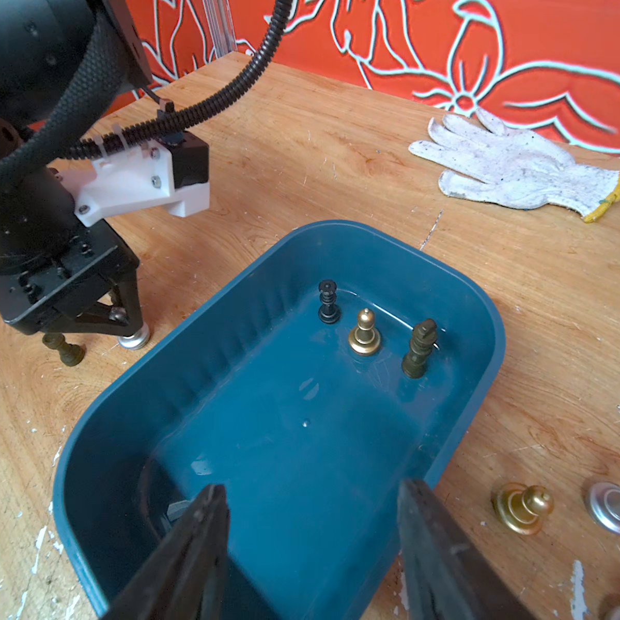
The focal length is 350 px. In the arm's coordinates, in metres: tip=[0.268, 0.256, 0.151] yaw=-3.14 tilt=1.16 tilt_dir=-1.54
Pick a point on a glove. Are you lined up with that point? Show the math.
Glove: at (528, 173)
Going straight down, the gripper lands at: (331, 560)
Offset right in the picture: about 0.219 m
Offset up in the picture: about 0.316 m
Picture right, in the arm's axes = (cos(yaw), sin(yaw)) = (cos(-3.14), sin(-3.14)) = (-1.000, -0.002)
Picture up, in the arm's axes = (-sin(yaw), cos(yaw)) = (0.002, -1.000)
Move = offset right * picture right + offset up * picture up = 0.219 * (-1.000, -0.002) + 0.316 * (0.002, -1.000) = (-0.218, -0.316) m
Goal = tip + move = (0.268, 0.256) + (-0.218, -0.316) = (0.050, -0.060) m
Distance to move = sqrt((-0.218)^2 + (-0.316)^2) = 0.384 m
Lined up (within 0.02 m)? 0.384 >= 0.02, so no
